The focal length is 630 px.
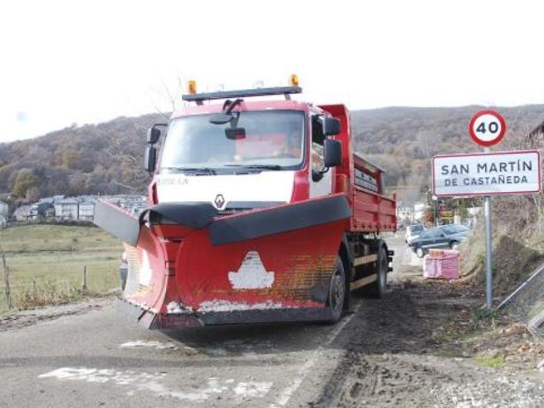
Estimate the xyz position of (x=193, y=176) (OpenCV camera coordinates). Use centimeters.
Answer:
(-94, -33, 755)

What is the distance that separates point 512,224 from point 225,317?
33.1ft

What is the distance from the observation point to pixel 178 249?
6410 millimetres

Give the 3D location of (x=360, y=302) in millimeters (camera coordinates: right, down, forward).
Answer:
(1572, 1747, 11044)

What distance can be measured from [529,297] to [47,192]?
4563 centimetres

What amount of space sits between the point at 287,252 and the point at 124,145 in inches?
526

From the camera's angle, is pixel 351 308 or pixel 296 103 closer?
pixel 296 103

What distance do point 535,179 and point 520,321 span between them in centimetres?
198

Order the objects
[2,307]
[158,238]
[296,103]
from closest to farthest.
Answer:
[158,238] → [296,103] → [2,307]

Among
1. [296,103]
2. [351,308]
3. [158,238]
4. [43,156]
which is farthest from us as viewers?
[43,156]

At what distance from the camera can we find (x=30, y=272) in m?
32.0

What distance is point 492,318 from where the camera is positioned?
26.2ft

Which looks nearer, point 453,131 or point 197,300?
point 197,300

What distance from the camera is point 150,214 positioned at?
6.32 meters

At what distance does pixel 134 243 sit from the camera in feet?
22.4

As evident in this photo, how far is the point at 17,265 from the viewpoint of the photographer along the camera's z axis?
4015cm

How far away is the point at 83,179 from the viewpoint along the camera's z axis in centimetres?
2669

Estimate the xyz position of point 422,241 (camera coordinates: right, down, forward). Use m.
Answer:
(6.69, 1.66, 27.72)

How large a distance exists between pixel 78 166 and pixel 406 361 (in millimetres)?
24782

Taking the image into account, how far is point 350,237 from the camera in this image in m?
9.10

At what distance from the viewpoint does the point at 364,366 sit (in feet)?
19.2

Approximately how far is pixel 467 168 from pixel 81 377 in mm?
5715

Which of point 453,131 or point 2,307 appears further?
point 453,131
